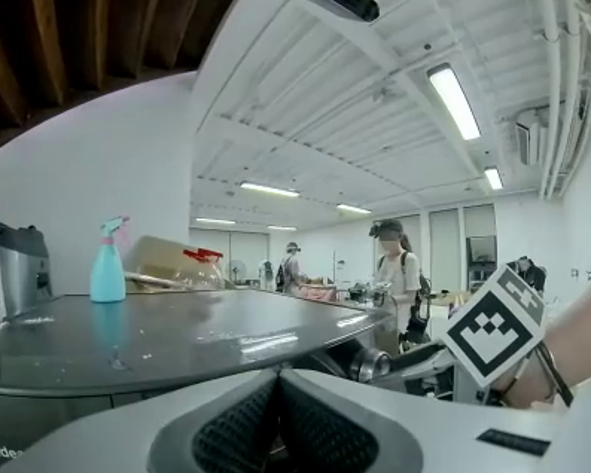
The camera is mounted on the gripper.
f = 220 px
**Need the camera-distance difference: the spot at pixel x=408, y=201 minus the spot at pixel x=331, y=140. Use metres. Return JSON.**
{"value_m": 1.40}

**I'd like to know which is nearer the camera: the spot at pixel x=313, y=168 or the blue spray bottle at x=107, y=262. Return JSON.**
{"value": "blue spray bottle at x=107, y=262"}

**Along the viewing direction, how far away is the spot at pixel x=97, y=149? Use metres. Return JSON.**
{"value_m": 1.13}

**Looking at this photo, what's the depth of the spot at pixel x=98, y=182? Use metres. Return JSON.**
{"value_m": 1.14}

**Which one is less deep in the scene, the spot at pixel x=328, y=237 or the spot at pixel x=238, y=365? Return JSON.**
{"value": "spot at pixel x=238, y=365"}

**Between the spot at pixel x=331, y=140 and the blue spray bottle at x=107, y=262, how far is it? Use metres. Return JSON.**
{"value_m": 3.08}

